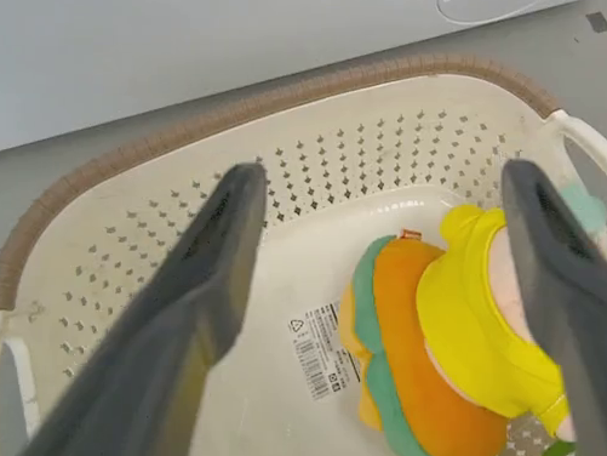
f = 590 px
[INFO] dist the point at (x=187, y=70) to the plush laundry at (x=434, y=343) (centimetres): 25.6
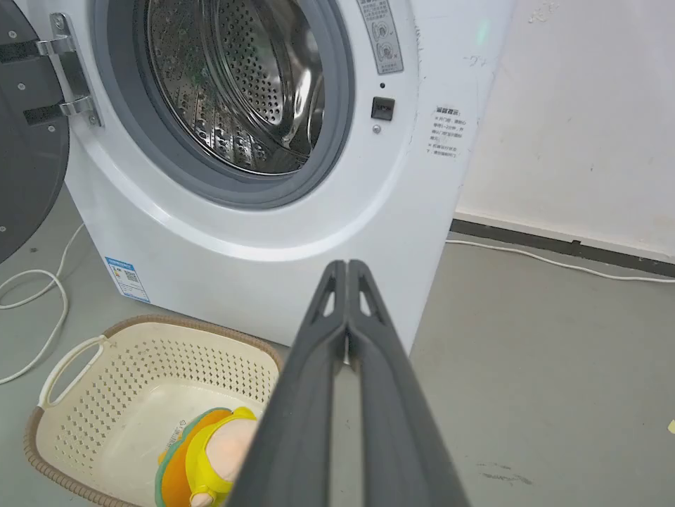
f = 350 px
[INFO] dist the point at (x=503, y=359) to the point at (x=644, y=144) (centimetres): 58.6
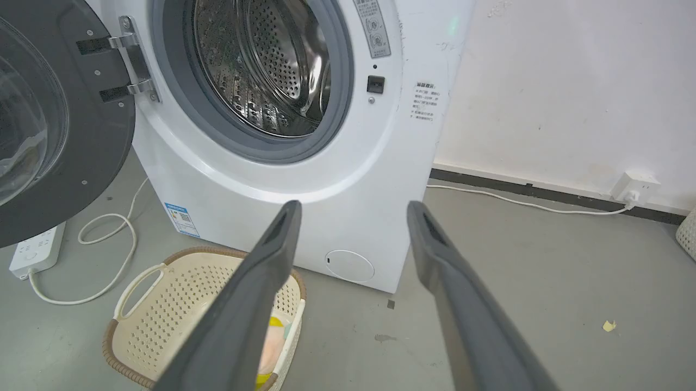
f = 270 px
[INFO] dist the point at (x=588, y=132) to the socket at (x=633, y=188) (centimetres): 25.8
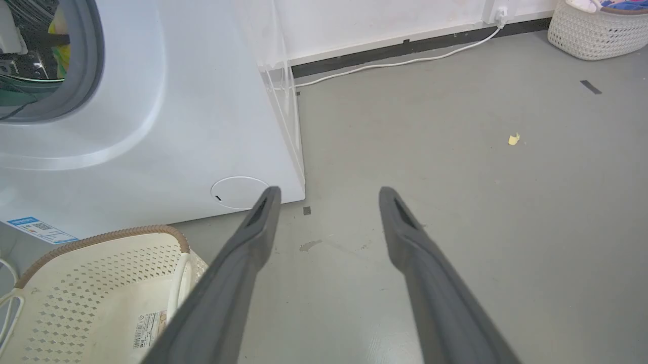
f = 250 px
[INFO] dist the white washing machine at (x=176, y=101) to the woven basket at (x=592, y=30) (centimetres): 107.8
